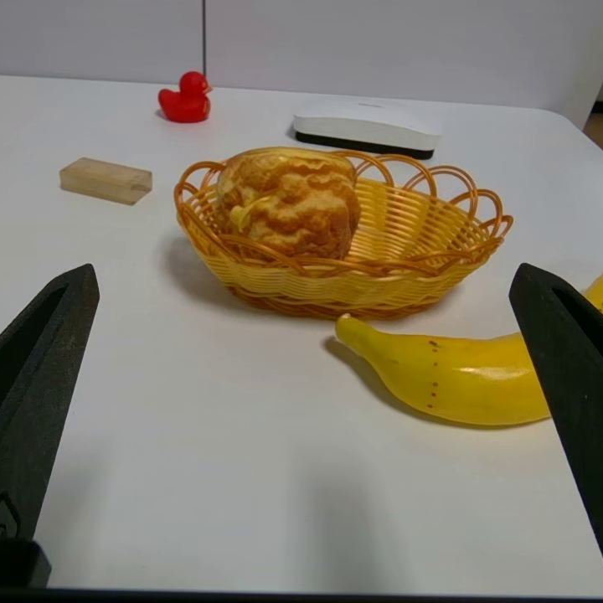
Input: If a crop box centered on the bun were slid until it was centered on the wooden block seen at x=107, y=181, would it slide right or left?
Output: left
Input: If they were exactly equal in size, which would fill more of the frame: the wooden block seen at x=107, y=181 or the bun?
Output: the bun
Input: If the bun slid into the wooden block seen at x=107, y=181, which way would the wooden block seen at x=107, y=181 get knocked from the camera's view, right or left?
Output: left
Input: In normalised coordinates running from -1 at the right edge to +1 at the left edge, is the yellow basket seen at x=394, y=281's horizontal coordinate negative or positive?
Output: negative
